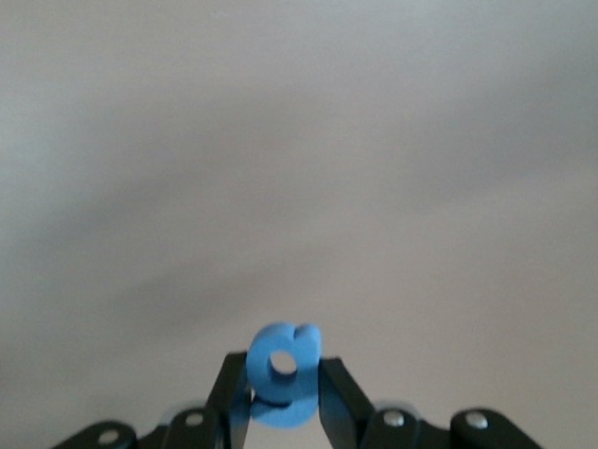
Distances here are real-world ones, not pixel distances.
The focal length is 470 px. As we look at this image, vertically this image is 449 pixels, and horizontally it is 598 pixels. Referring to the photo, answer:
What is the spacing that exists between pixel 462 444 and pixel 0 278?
11.79 inches

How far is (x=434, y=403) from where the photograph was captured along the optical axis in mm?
356

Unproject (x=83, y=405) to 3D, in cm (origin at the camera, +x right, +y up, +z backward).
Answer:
(-14.9, -12.6, -33.8)

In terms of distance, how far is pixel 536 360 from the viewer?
1.144 ft

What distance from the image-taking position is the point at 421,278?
0.320 metres

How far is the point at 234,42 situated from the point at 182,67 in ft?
0.107

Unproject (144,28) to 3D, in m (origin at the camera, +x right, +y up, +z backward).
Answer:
(-0.085, 0.108, -0.259)

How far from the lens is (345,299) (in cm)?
32.2

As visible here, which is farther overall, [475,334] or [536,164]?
[475,334]

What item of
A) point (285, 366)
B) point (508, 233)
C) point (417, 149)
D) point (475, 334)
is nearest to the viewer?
point (285, 366)

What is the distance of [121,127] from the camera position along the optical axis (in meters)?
0.276

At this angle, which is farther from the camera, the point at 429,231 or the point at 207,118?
the point at 429,231

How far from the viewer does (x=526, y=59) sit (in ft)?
0.904

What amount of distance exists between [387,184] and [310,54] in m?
0.092

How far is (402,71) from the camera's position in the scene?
274 millimetres

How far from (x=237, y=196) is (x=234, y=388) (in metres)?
0.170

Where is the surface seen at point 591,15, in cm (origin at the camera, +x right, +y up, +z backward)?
(17.5, 12.5, -26.9)

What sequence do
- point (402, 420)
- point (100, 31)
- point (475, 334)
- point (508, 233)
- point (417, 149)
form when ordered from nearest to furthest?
point (402, 420) → point (100, 31) → point (417, 149) → point (508, 233) → point (475, 334)

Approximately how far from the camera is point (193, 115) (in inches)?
10.87

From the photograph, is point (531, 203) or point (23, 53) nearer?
point (23, 53)

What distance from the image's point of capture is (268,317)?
12.72 inches

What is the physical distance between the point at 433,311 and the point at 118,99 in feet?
0.802

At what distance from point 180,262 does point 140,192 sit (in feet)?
0.167
